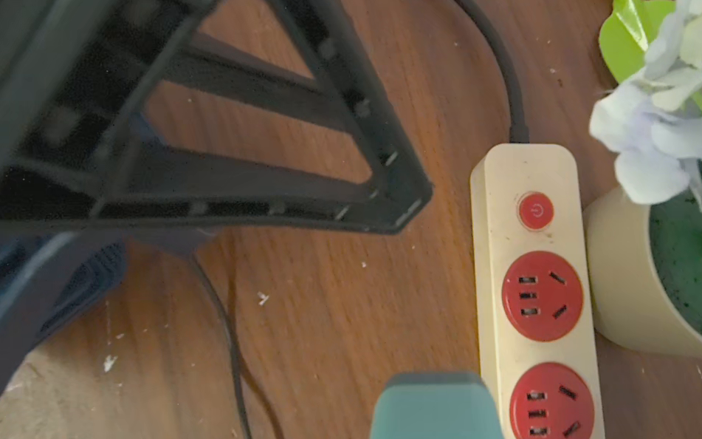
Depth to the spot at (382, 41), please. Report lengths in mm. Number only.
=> 274
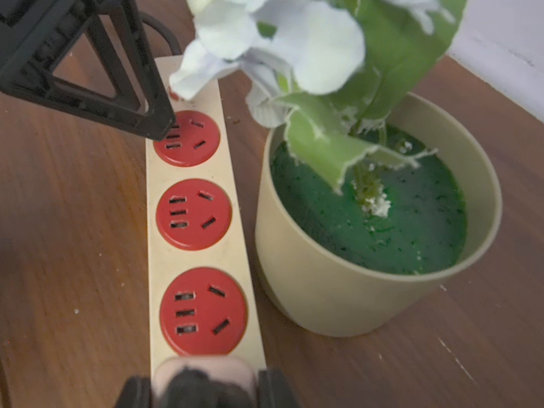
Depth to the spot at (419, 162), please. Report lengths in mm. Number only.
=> 172
